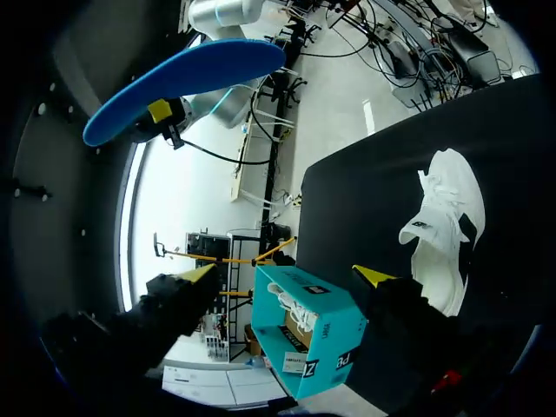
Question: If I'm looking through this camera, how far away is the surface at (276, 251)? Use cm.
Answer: That's 256.5 cm.

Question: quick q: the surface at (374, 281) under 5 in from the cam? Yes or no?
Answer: Yes.

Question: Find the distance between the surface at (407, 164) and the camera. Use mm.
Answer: Roughly 315 mm.

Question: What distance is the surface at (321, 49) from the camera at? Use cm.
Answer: Looks like 217.1 cm.

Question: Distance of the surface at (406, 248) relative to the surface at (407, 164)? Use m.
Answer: Around 0.172 m, point to point.

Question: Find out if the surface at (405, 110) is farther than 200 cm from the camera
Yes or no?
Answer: No.

